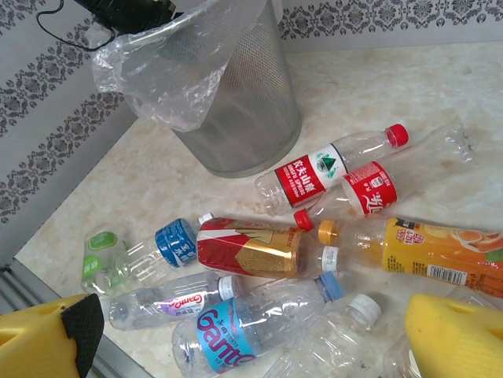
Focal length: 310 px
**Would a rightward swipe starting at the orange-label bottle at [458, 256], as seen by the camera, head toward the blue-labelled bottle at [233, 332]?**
no

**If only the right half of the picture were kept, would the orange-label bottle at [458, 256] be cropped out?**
no

